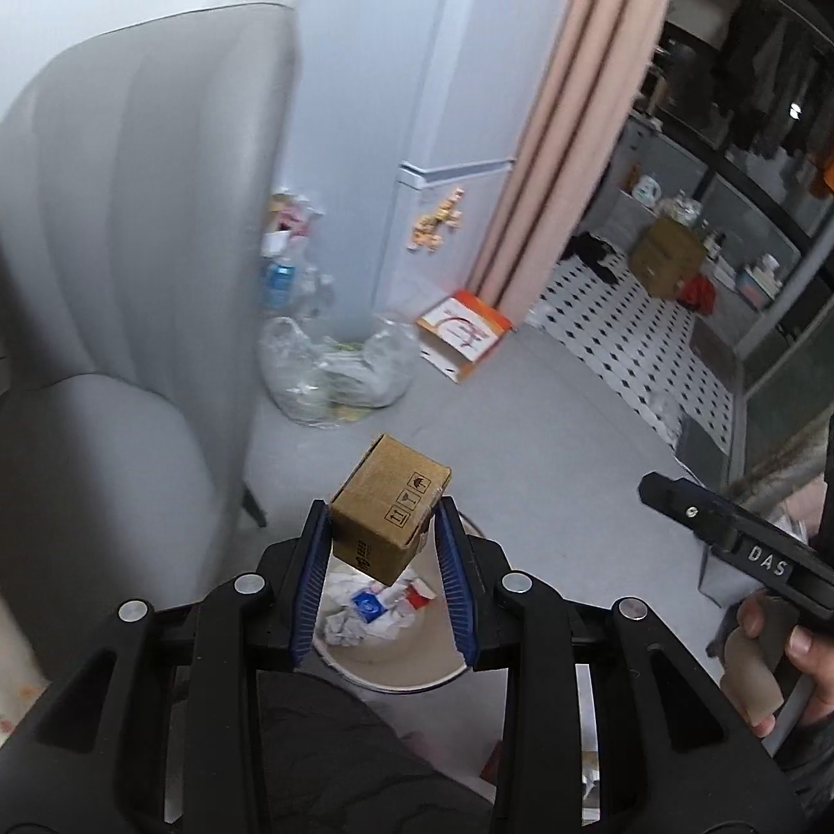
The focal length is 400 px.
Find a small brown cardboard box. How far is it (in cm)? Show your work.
Position in the image: (391, 507)
Edges: (342, 485), (427, 532)
Span in the image = √((427 − 342)² + (532 − 485)²) = 97 px
True span ≈ 2.9 cm
Distance = focal length × true span / span in the image = 400 × 2.9 / 97 = 12.0 cm
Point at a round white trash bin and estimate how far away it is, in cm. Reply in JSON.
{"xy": [400, 682], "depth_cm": 37.1}
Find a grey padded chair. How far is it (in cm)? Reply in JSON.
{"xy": [124, 321], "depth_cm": 40.0}
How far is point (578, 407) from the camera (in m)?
1.204
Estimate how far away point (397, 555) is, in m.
0.112
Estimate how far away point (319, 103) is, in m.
0.693
